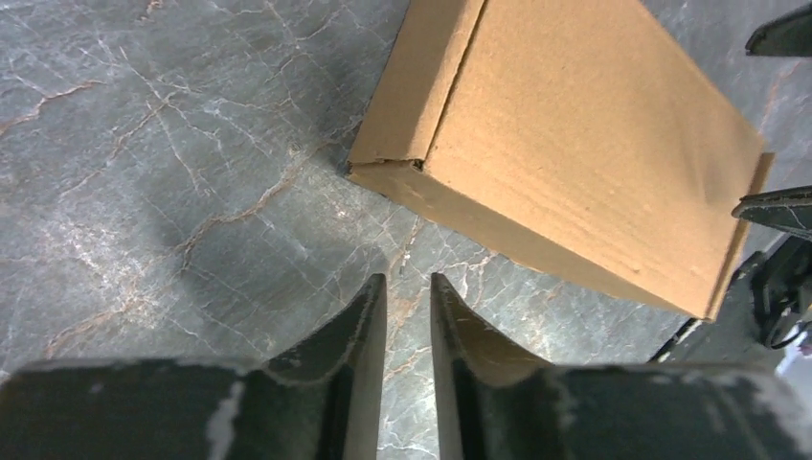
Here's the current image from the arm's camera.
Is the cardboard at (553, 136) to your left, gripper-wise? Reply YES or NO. NO
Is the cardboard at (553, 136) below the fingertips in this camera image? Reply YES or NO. NO
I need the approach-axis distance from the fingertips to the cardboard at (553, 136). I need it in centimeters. approx. 2.7 cm
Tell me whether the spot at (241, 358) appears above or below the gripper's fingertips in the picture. below
